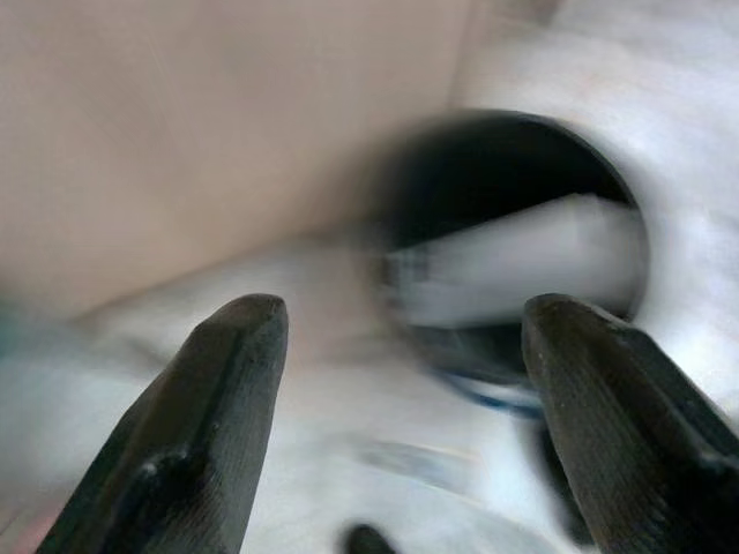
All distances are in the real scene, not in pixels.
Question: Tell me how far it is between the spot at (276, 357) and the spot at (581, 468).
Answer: 6 centimeters.

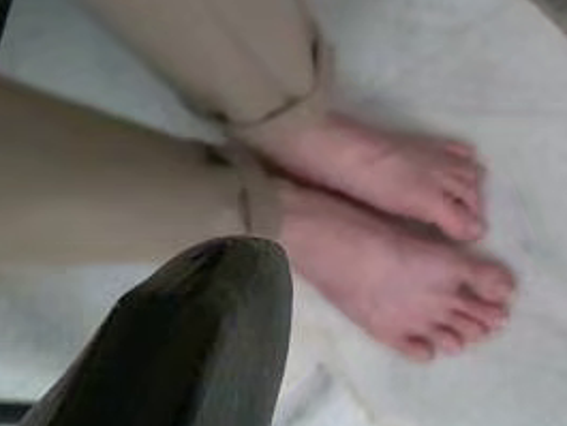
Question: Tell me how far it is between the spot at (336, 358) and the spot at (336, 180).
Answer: 15 centimeters.

